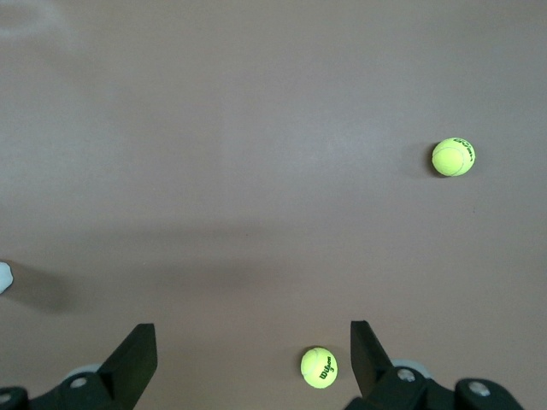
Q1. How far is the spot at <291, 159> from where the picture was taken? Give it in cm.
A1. I'd estimate 62 cm.

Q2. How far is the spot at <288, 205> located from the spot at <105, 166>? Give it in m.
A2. About 0.35 m.

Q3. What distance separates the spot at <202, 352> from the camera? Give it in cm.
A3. That's 66 cm.

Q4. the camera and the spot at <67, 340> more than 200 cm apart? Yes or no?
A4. No.

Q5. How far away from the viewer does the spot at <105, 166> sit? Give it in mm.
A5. It's 625 mm away.

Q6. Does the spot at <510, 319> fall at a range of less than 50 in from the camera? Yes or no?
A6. Yes.

